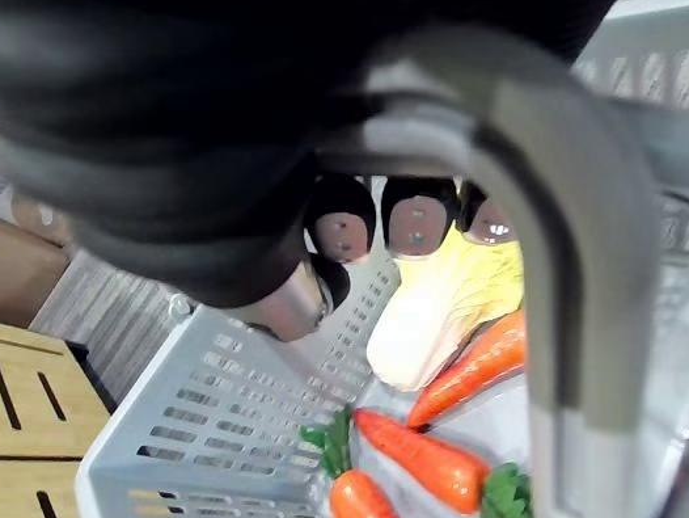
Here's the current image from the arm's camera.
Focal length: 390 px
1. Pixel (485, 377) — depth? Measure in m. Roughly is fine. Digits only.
0.29
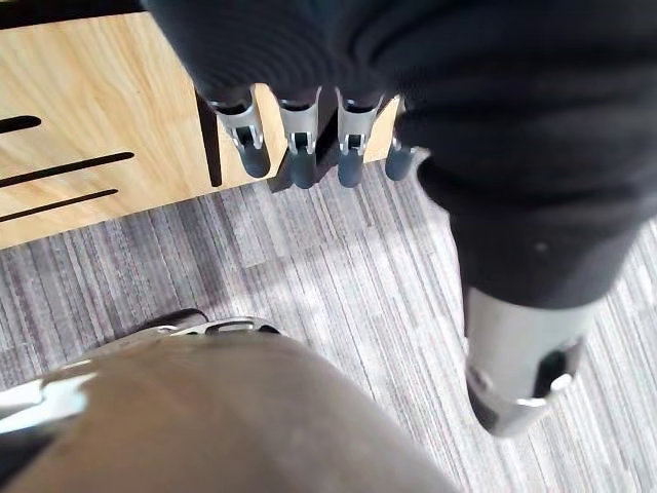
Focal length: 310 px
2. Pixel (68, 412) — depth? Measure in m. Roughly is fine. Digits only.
0.11
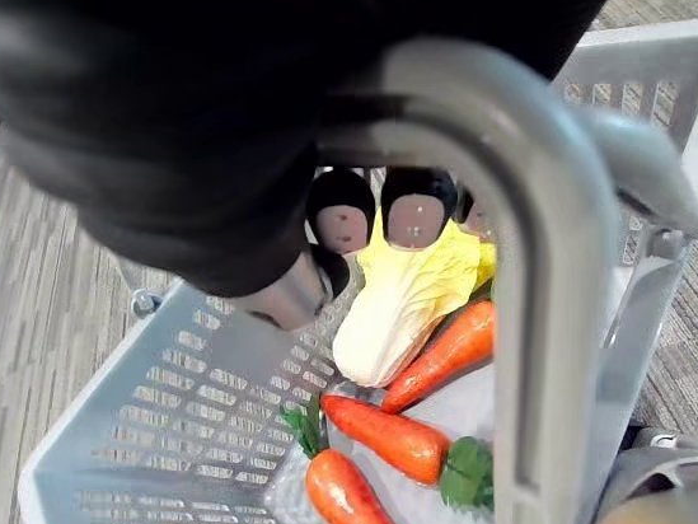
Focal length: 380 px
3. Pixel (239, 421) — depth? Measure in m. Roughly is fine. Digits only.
0.30
